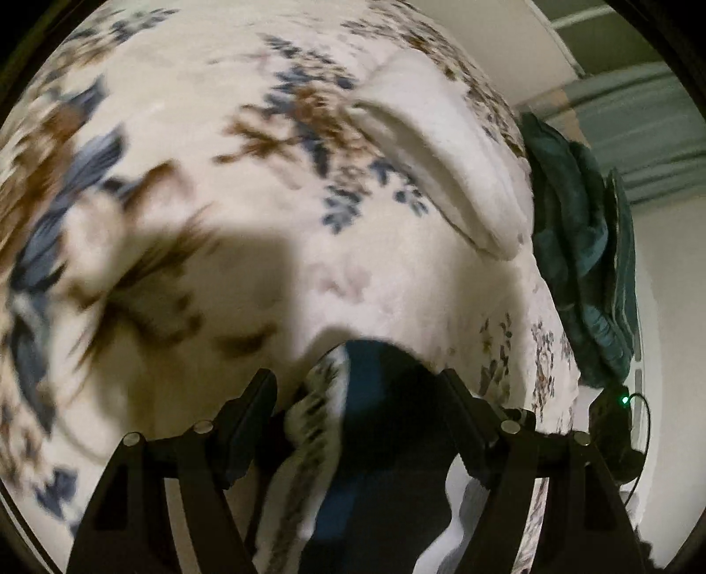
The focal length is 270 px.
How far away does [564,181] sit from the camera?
0.479m

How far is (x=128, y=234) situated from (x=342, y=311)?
0.433ft

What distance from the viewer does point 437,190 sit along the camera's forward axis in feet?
0.774

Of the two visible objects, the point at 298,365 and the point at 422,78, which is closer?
the point at 298,365

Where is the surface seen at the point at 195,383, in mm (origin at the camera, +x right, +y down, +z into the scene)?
(-75, 41, 108)

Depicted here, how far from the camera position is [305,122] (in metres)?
0.173

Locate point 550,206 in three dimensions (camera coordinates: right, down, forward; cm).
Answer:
(49.1, -22.5, 51.2)

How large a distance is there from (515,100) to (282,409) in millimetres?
1539

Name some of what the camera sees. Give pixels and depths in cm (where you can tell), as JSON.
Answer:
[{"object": "teal blanket", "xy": [573, 243], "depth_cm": 41.4}, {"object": "floral bedspread", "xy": [198, 155], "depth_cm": 12.3}, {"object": "dark navy garment", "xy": [388, 441]}, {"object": "green light", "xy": [626, 400]}]

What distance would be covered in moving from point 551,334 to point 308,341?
0.598m

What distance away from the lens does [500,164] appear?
0.258m

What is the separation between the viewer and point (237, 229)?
133 millimetres

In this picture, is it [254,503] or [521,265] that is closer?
[254,503]

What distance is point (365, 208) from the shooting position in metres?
0.194

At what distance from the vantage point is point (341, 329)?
16.4 cm

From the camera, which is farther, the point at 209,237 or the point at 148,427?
the point at 209,237

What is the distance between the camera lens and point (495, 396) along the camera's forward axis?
0.921 feet

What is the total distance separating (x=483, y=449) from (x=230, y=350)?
0.382ft
